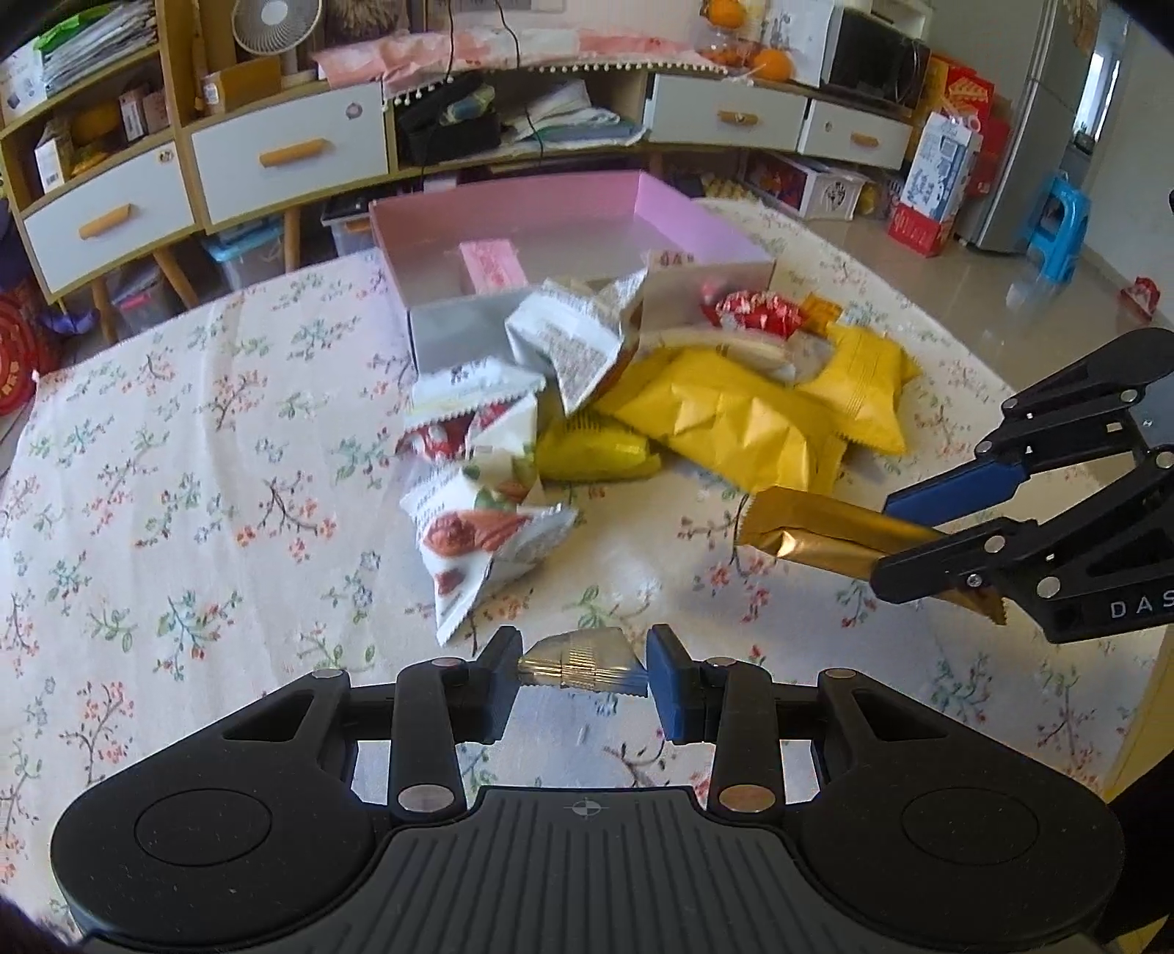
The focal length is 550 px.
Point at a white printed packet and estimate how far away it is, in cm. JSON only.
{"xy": [478, 541], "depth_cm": 19.5}
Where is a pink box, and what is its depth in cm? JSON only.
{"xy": [491, 263], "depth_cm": 33.4}
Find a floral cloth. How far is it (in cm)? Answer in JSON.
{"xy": [205, 534], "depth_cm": 23.1}
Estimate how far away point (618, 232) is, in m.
0.445
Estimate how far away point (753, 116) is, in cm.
104.0
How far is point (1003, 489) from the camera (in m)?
0.165
